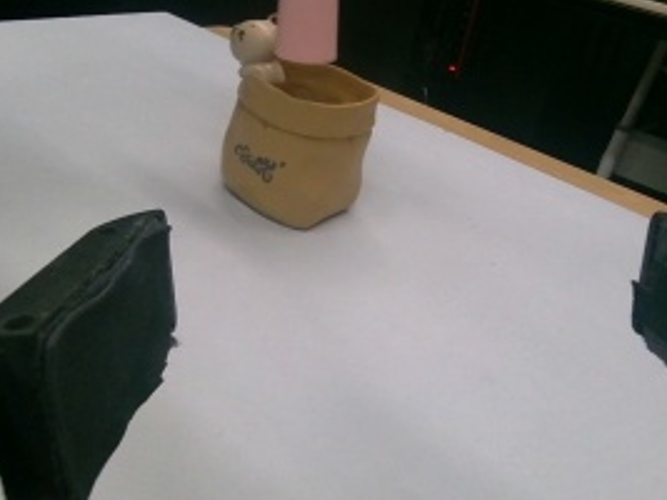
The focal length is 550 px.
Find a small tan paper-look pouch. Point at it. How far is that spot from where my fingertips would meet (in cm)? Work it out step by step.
Where the fingertips would meet: pixel (399, 231), depth ≈ 11.2 cm
Small tan paper-look pouch: pixel (303, 118), depth ≈ 27.5 cm
Ahead = object depth − fingertip depth = 27.5 − 11.2 = 16.3 cm
Right of the fingertips ≈ -3.5 cm
Down from the fingertips ≈ -4.7 cm
Distance = √(ahead² + right² + down²) = √(16.3² + (-3.5)² + (-4.7)²) = 17.3 cm
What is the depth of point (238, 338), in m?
0.230
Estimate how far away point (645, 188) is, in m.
1.678
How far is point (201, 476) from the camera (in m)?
0.175
